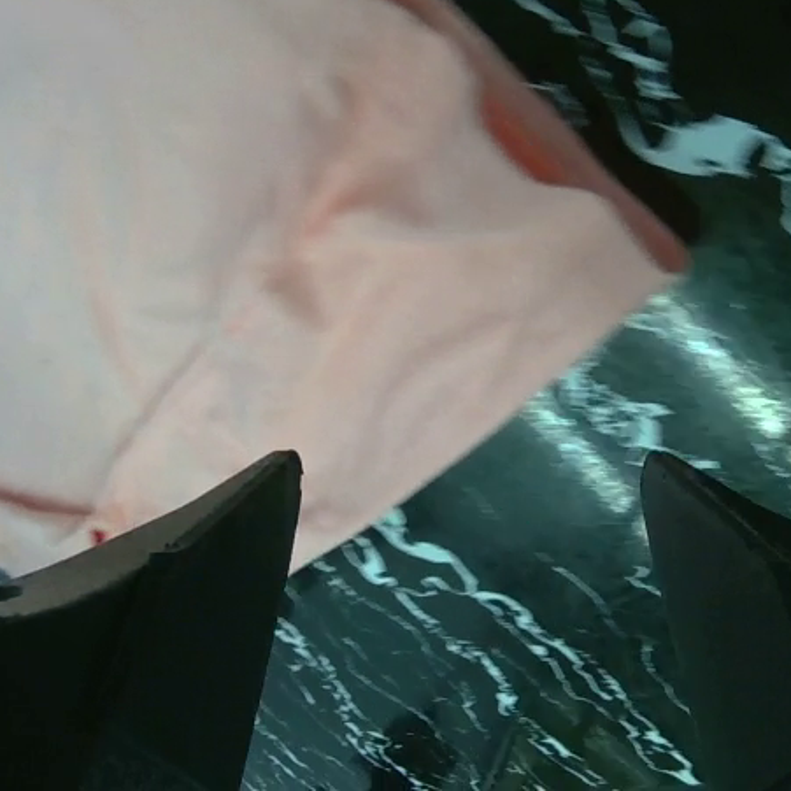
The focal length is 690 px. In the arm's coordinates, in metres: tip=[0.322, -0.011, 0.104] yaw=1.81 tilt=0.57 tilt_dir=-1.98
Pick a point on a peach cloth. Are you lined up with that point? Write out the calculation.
Peach cloth: pixel (234, 220)
Going straight down, the gripper lands at: (597, 310)
Offset right in the image ≈ -0.146 m
Offset up in the image ≈ 0.010 m
Image right, in the arm's axes = (cos(yaw), sin(yaw)) = (cos(1.81), sin(1.81)) = (-0.237, 0.972)
Image up, in the arm's axes = (-sin(yaw), cos(yaw)) = (-0.972, -0.237)
Move = offset right × image right + offset up × image up = -0.146 × (-0.237, 0.972) + 0.010 × (-0.972, -0.237) = (0.025, -0.144) m
Goal = tip + move = (0.322, -0.011) + (0.025, -0.144) = (0.347, -0.155) m
Length of the move = √(0.025² + (-0.144)²) = 0.146 m
Lined up (within 0.02 m)? 0.146 ≥ 0.02, so no
